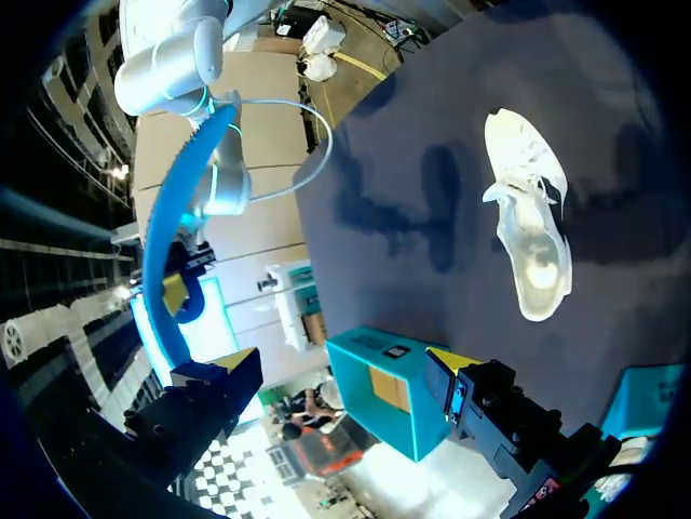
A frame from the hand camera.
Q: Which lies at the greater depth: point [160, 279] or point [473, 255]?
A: point [473, 255]
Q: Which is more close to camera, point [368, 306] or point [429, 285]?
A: point [429, 285]
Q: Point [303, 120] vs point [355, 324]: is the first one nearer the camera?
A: nope
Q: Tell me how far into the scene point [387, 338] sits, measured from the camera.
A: ~596 mm
